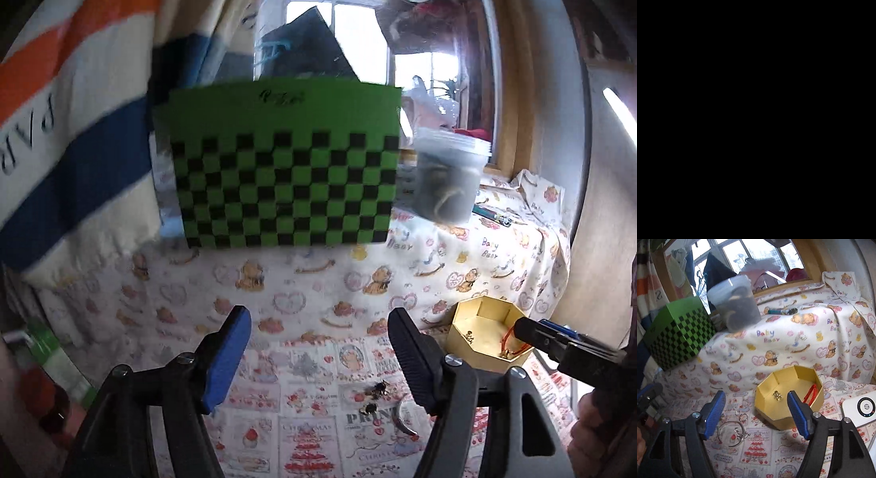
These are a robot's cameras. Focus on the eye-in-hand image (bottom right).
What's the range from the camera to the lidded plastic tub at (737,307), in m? 0.19 m
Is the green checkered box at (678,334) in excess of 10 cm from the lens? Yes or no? yes
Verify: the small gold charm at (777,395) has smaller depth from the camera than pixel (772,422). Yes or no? no
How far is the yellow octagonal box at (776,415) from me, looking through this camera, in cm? 19 cm
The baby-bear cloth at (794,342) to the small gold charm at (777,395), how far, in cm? 11 cm
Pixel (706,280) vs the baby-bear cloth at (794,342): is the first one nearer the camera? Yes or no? no
